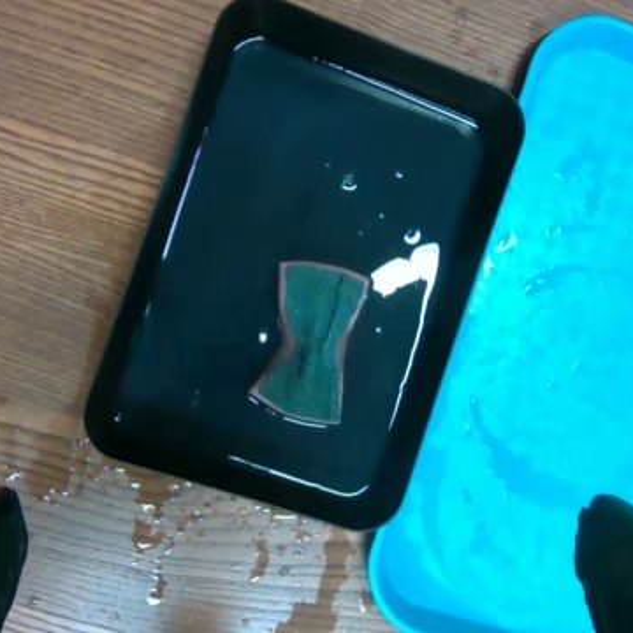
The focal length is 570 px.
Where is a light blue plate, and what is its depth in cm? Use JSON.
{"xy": [611, 396], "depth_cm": 38.0}
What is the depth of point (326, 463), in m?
0.359
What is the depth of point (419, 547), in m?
0.368
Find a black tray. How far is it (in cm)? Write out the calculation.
Location: (349, 143)
Opposite edges: (231, 489), (381, 42)
Apparent size = sqrt((381 - 231)^2 + (489 - 42)^2) = 471 px
Actual size ≈ 28.0 cm
Distance from the camera = focal length * actual size / apparent size = 570 * 28.0 / 471 = 33.9 cm
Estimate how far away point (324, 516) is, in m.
0.349
